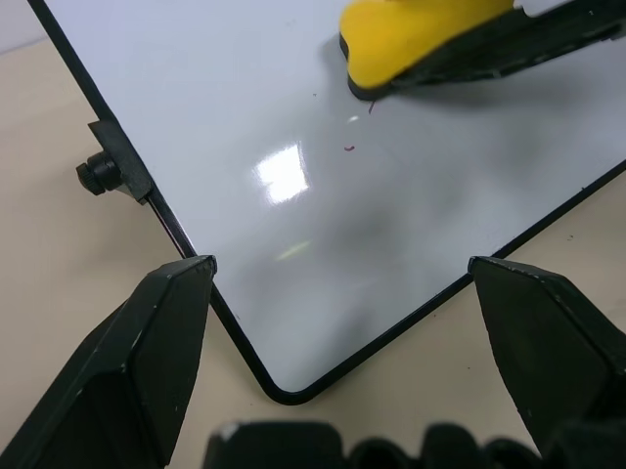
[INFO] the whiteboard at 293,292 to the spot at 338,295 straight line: 17 mm
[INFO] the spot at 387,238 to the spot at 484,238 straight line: 41 mm
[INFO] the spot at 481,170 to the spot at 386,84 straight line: 53 mm
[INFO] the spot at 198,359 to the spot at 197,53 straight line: 114 mm
